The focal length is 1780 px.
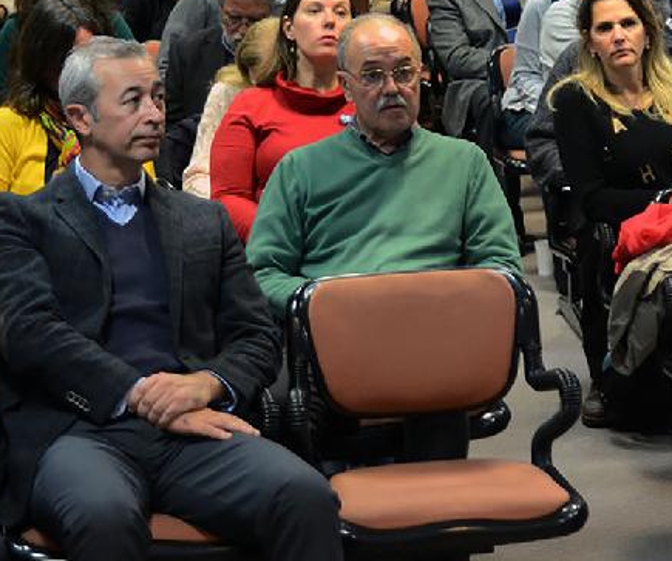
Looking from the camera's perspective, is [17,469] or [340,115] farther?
[340,115]

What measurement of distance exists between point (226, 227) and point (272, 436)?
39 cm

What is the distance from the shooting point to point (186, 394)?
10.1ft

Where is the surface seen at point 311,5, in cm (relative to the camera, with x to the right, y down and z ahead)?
(-6, -66, 429)

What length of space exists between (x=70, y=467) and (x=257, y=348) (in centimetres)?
46

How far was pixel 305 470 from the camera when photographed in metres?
2.92

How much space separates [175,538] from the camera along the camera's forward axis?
9.61 feet

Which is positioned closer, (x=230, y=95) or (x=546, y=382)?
(x=546, y=382)

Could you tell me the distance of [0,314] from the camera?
312 cm

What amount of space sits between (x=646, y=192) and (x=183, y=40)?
1653 mm

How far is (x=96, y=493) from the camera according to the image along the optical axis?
112 inches

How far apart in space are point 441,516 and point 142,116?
918 mm

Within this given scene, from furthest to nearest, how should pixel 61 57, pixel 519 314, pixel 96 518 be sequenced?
pixel 61 57, pixel 519 314, pixel 96 518

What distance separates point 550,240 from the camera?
16.3 ft

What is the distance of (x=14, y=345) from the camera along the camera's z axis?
3.09 m

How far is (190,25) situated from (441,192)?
2.52 meters

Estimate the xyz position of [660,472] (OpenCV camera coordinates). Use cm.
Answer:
(77, 46, 431)

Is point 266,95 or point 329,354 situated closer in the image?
point 329,354

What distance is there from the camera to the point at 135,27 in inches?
289

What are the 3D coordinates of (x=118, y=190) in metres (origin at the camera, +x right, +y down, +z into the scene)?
(-0.40, -0.16, 3.27)

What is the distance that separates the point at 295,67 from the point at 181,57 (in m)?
1.14

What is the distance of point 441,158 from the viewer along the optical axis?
11.9ft

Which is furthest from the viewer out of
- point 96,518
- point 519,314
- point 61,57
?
point 61,57
